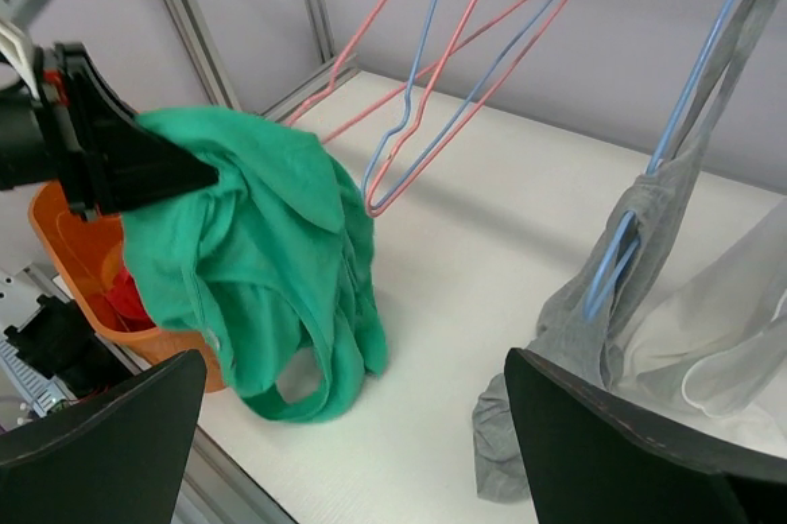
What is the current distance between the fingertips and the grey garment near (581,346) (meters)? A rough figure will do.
0.19
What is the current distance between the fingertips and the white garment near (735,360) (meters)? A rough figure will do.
0.33
